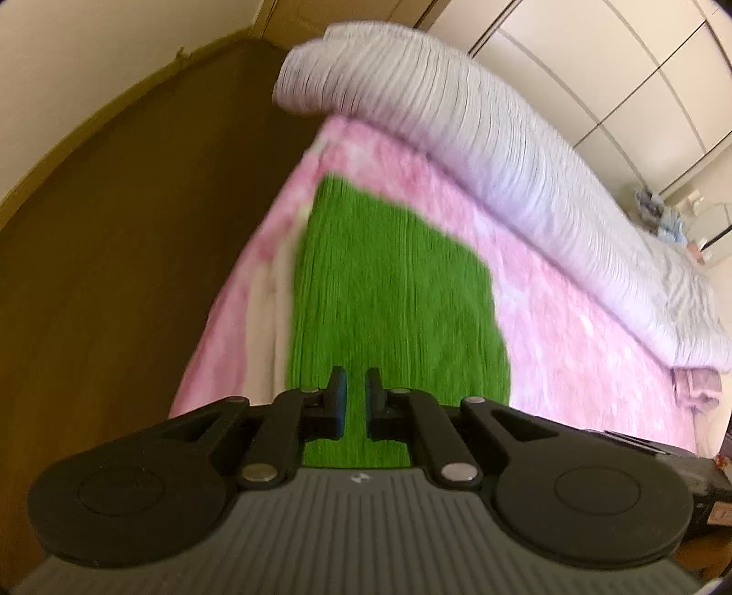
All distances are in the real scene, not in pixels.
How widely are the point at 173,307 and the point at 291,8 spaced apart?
1.678m

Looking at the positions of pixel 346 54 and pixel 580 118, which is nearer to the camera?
pixel 346 54

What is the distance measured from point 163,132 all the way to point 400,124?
1.010 metres

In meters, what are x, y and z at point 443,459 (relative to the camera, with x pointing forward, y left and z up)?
(0.063, -0.018, -0.035)

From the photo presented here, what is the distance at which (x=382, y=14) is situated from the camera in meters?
1.310

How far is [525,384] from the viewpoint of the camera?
42.3 centimetres

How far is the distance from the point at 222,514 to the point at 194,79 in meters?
1.697

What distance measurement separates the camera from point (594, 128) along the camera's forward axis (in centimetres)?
154.0

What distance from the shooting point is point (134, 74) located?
894 mm

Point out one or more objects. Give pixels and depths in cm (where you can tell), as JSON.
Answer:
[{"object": "green garment", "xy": [393, 293]}, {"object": "rolled pale grey duvet", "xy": [457, 105], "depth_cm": 49.1}, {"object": "pink blanket", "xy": [571, 320], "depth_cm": 58.4}]

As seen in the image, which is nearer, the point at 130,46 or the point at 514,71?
the point at 130,46

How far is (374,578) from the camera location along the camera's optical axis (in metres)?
0.036

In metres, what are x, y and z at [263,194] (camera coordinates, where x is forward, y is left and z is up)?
(1.112, 0.326, 0.339)

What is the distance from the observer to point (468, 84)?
0.534m

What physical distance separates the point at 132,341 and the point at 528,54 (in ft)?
7.025

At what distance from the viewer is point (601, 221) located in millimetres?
665

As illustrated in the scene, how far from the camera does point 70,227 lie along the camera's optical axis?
2.407ft

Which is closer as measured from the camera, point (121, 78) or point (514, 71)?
point (121, 78)
